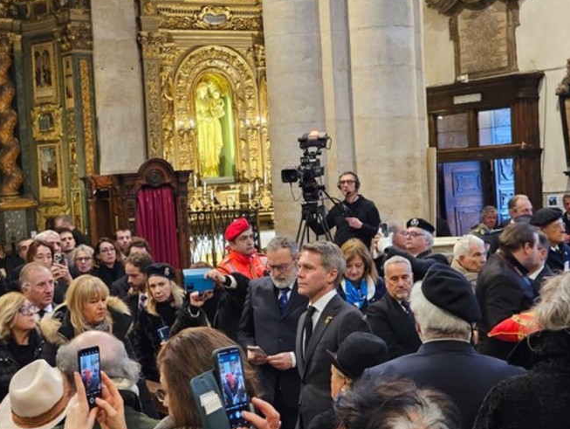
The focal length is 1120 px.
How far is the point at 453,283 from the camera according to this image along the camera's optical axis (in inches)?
166

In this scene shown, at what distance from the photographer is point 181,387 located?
347 centimetres

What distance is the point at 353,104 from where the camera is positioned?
499 inches

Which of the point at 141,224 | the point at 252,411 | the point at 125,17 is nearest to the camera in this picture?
the point at 252,411

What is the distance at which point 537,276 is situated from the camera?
6349 millimetres

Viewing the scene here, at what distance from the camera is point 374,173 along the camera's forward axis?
12.6 metres

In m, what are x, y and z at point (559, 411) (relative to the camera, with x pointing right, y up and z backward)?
(0.78, -0.56, -3.17)

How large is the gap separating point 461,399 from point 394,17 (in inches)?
354

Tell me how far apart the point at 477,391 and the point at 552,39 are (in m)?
16.4

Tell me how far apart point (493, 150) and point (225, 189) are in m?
5.07

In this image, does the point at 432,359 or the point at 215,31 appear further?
the point at 215,31

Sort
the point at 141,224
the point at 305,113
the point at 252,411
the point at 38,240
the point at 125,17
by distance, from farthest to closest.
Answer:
1. the point at 125,17
2. the point at 141,224
3. the point at 305,113
4. the point at 38,240
5. the point at 252,411

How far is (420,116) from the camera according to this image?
46.7 feet

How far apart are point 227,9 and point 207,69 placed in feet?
3.96

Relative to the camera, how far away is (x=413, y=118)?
12.7 meters

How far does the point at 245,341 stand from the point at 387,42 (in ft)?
20.8

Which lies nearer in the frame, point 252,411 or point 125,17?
point 252,411

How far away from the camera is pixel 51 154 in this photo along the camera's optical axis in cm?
1842

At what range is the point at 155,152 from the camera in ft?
60.8

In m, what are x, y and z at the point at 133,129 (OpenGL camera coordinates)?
(-2.45, 1.37, -18.09)

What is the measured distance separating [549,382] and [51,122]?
52.2 ft

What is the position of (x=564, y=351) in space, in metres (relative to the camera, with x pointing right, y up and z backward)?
(0.81, -0.40, -3.23)

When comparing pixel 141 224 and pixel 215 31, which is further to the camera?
pixel 215 31
